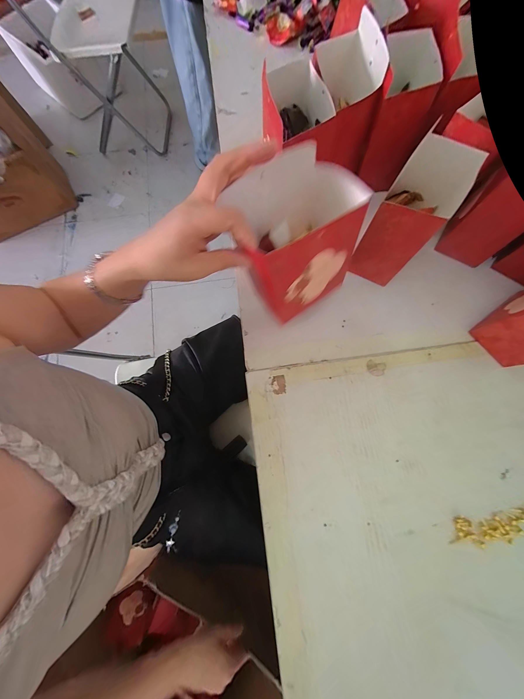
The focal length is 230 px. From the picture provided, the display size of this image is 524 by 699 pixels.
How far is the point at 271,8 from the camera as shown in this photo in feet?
1.522

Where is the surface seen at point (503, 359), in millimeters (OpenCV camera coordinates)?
(325, 13, 309)

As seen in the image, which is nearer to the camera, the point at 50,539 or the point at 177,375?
the point at 50,539

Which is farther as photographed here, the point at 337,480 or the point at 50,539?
the point at 337,480

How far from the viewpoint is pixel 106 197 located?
1325mm

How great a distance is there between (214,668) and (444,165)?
73.3 centimetres

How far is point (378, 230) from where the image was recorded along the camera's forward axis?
0.265 m

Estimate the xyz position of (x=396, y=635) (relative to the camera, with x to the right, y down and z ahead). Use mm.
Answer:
(153, 324, 261)

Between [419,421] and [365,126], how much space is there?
1.273 ft

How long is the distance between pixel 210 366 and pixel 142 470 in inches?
9.50

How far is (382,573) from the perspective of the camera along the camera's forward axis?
26.9cm

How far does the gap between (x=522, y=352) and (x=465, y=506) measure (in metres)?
0.203

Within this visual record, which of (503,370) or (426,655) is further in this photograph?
(503,370)

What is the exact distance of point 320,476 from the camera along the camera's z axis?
0.298 meters

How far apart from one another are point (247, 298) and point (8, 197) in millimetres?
1527

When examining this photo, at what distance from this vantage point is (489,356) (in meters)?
0.324

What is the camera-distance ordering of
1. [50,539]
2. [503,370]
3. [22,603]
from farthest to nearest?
[503,370] > [50,539] > [22,603]

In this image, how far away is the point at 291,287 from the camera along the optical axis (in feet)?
0.791

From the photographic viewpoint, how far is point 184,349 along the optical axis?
550 millimetres

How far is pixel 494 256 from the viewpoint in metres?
0.352

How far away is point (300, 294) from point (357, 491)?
0.258 m

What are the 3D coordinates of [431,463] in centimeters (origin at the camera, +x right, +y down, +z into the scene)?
(21.9, 14.8, 29.8)

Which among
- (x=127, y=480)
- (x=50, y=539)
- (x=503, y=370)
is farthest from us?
(x=503, y=370)
